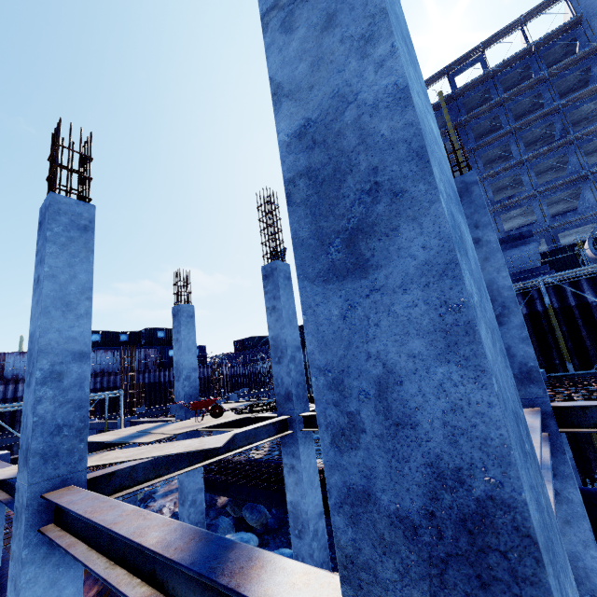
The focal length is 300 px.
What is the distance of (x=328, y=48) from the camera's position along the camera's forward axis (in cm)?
130

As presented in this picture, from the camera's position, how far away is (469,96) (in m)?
37.1

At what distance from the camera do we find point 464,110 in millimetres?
37281

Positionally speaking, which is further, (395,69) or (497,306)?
(497,306)

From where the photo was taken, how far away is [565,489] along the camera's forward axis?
4.27 m

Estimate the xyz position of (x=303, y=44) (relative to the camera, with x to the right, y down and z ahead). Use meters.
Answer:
(0.02, -1.20, 1.41)

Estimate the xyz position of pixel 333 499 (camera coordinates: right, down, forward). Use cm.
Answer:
(12, 71, 106)

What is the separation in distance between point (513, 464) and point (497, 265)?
5.25 m

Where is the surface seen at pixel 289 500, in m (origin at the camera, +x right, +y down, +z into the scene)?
(-0.21, 4.88, 7.22)

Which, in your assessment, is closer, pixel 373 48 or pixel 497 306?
pixel 373 48

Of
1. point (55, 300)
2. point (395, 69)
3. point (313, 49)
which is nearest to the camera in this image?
point (395, 69)

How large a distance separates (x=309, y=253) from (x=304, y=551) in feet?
26.8

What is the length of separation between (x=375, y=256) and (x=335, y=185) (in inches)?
14.3

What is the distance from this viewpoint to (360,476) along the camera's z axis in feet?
3.31

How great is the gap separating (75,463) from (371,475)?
4630 mm

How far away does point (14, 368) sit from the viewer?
21.9 m

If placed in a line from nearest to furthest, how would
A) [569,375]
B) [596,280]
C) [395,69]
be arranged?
[395,69], [569,375], [596,280]

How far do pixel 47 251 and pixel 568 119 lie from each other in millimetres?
44838

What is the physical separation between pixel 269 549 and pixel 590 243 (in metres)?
16.3

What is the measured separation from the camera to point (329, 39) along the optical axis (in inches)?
51.4

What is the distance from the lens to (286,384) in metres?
7.66

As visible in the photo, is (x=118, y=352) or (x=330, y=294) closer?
(x=330, y=294)

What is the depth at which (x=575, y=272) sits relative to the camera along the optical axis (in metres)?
10.2
